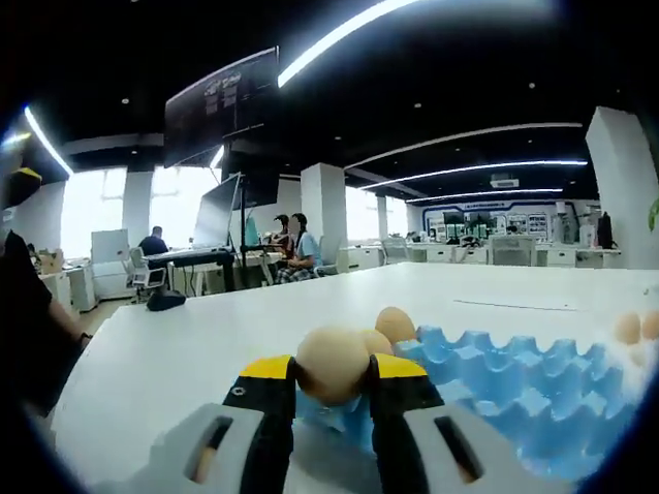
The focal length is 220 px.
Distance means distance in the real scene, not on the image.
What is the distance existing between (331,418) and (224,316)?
1.067 feet

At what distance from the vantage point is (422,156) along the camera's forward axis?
3913 mm

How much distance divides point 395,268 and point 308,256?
1521 mm

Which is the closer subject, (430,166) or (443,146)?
(443,146)

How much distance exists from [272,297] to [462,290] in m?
0.442

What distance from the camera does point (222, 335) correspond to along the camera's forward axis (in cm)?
26.4

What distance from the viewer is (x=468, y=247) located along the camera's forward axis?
6.949 ft

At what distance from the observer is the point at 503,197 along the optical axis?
4.153m

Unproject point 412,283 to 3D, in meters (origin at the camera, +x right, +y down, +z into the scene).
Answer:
(0.221, 0.097, 0.544)

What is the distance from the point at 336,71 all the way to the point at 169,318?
2.559 m

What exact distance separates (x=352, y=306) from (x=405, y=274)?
0.368 metres

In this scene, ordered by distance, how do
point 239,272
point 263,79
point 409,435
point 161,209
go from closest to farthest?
point 409,435, point 263,79, point 239,272, point 161,209

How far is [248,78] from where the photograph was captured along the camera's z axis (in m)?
0.561

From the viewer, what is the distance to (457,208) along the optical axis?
5068 mm

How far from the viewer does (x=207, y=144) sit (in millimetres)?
664

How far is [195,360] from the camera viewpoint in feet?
0.617

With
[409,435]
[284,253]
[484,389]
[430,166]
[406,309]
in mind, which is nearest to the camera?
[409,435]

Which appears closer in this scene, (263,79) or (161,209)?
(263,79)

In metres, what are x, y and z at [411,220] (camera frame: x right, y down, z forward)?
(2.165, -0.709, 5.446)

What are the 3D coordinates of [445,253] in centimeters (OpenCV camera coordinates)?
(139.0, 7.1, 234.6)

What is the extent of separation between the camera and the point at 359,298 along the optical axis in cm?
45.3

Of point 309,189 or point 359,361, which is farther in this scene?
point 309,189

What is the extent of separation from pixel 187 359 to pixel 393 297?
15.41 inches
